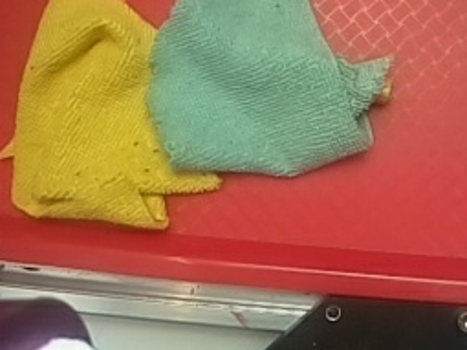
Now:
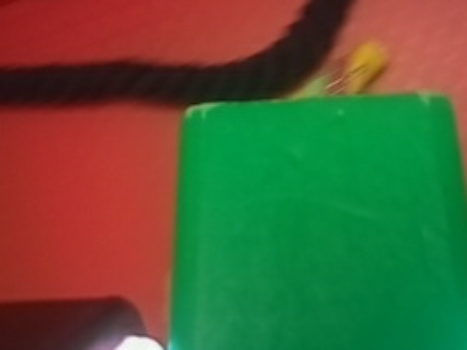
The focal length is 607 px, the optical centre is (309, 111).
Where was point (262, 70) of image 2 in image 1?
out of view
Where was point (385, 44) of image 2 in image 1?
out of view
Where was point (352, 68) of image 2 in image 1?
out of view
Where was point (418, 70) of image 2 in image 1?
out of view
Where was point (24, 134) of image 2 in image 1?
out of view
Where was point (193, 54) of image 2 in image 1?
out of view
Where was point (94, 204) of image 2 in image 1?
out of view
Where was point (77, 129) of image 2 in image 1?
out of view
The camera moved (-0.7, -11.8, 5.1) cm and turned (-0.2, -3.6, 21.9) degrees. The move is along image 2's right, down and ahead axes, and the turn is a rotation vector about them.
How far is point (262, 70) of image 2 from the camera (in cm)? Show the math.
In image 1: out of view, so can't triangulate
Depth ≈ 23.7 cm
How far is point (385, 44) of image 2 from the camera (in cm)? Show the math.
In image 1: out of view, so can't triangulate
Depth ≈ 23.9 cm
